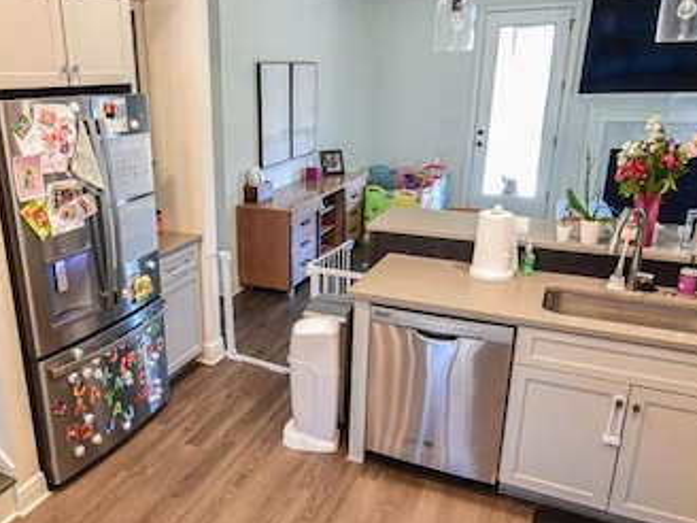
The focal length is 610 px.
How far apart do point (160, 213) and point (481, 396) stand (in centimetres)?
209

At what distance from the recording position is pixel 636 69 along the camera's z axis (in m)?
6.03

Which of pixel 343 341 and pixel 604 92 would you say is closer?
pixel 343 341

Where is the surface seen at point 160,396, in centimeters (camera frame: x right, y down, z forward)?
(-99, 70, 304)

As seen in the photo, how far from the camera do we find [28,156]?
6.78ft

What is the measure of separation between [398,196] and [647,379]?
13.3 ft

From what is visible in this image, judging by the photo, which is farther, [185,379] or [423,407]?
[185,379]

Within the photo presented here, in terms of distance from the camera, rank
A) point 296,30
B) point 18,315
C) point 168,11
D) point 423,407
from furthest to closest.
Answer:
point 296,30, point 168,11, point 423,407, point 18,315

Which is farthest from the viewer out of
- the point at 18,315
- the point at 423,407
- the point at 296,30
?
the point at 296,30

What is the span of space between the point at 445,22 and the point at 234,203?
2761 millimetres

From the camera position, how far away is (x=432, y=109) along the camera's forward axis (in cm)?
698

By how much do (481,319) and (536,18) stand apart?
4883mm

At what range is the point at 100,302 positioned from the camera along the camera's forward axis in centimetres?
250

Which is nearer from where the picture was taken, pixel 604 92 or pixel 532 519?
pixel 532 519

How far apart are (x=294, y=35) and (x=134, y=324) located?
3.66m

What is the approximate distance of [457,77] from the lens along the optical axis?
267 inches

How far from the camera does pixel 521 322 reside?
2386 millimetres

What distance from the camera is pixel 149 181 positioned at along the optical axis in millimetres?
2718

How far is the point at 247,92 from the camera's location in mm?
4849

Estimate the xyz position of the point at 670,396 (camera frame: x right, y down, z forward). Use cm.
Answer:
(108, 47, 229)

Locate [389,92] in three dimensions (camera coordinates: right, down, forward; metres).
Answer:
(0.42, -1.91, 7.10)

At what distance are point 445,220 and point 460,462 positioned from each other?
4.09 feet

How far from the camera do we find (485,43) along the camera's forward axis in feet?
21.6
